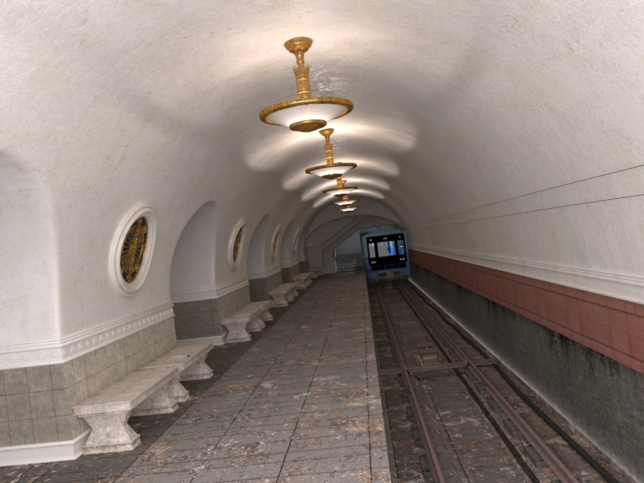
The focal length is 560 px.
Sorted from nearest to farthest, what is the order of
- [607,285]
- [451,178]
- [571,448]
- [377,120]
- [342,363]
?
1. [607,285]
2. [571,448]
3. [342,363]
4. [377,120]
5. [451,178]

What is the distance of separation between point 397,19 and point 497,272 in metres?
6.40

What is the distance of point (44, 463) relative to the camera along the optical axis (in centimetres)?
558

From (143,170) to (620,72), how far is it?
5.10m

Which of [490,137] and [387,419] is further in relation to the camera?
[387,419]

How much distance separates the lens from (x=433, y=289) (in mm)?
21694

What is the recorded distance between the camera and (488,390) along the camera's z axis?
9.33 metres

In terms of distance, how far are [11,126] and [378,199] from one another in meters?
23.7

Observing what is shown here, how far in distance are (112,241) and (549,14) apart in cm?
519

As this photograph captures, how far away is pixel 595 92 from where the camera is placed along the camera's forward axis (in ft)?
14.4

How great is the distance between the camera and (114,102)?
514 cm

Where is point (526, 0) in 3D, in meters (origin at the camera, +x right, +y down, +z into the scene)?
(1.47, -1.73, 4.00)

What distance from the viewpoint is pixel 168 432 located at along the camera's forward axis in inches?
241

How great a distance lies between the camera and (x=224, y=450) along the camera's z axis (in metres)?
5.35

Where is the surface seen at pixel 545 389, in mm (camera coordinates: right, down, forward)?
(3472, 2300, 8660)

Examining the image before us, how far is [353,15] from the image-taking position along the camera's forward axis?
5.26 m

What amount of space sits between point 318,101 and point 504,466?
16.2 feet

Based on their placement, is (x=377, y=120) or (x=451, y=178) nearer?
(x=377, y=120)

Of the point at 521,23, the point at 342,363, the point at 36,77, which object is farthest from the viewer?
the point at 342,363

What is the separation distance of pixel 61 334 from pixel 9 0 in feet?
11.3

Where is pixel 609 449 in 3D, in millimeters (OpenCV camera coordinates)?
(3330, 2411, 6468)

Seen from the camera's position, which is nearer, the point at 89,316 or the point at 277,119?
the point at 277,119

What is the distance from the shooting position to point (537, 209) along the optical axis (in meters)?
7.32
